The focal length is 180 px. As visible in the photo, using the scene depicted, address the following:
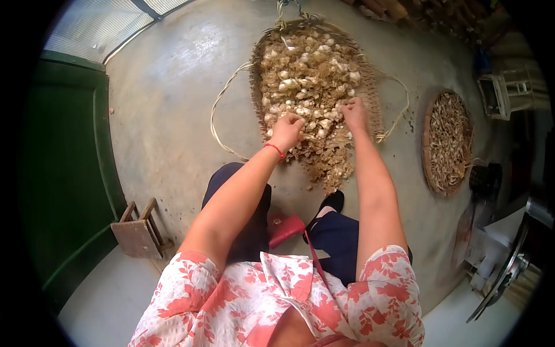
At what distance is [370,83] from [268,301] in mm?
631

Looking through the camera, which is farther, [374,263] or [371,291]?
[374,263]

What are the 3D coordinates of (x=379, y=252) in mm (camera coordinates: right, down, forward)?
(143, 124, 226)

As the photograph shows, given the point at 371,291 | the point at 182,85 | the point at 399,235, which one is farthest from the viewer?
the point at 182,85

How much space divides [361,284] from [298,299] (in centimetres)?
9.0

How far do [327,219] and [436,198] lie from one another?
698 mm

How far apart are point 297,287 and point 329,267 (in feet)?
0.827

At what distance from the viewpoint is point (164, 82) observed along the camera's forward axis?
0.507 meters

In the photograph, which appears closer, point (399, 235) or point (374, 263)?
point (374, 263)

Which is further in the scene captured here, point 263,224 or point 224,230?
point 263,224

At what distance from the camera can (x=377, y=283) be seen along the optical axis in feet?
0.585

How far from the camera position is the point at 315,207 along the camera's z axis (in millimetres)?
664

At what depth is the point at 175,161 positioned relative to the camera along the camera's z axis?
57.9cm

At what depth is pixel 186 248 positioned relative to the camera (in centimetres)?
21.2

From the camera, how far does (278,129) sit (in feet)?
1.263

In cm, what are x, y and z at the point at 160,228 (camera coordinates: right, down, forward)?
(-53.9, 24.5, 59.5)

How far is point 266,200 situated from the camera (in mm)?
420

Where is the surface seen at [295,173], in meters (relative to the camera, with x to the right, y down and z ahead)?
(0.031, 0.007, 0.636)

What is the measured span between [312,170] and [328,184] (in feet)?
0.252

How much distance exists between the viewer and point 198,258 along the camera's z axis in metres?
0.201

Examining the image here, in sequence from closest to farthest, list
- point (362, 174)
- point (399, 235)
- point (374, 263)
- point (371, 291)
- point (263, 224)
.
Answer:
point (371, 291) → point (374, 263) → point (399, 235) → point (362, 174) → point (263, 224)

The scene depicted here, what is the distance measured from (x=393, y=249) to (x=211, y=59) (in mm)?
743

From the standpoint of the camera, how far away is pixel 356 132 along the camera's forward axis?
1.431 ft
